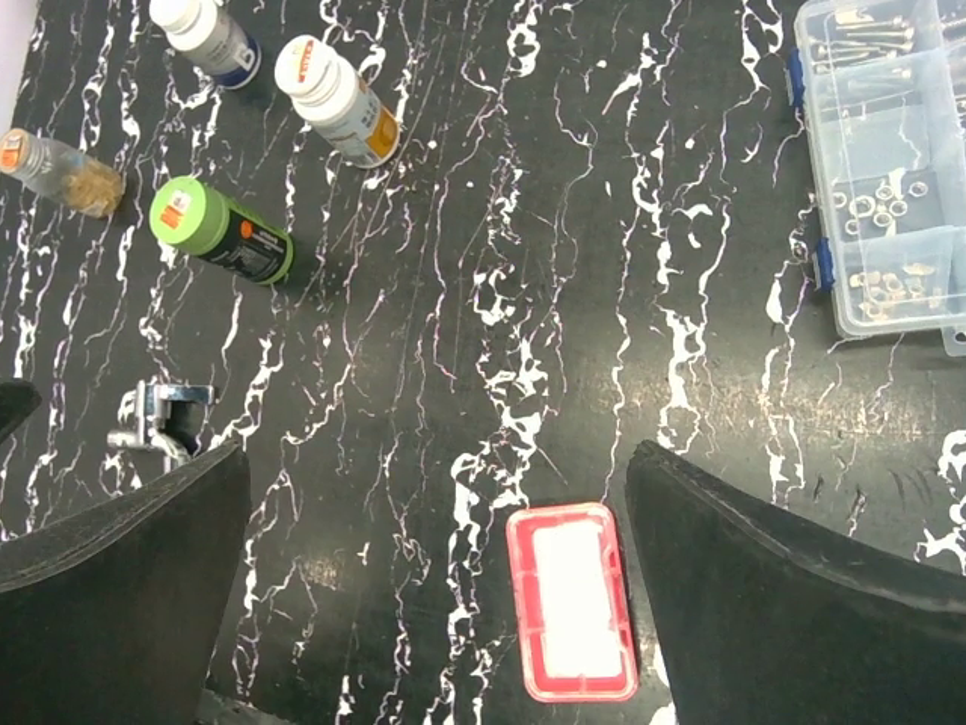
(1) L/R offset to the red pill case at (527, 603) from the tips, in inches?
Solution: Right: 2.2 inches
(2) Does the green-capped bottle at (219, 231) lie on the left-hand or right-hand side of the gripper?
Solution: Left
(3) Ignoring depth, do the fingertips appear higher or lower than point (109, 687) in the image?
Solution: Higher
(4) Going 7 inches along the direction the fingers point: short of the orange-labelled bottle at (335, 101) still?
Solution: Yes
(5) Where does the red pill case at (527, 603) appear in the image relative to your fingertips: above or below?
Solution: Below
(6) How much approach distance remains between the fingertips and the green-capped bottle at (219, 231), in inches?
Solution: 11.3 inches
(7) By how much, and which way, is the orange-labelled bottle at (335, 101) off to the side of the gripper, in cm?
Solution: Left: 6.8 centimetres
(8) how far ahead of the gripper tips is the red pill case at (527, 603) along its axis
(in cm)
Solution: 7.2 centimetres
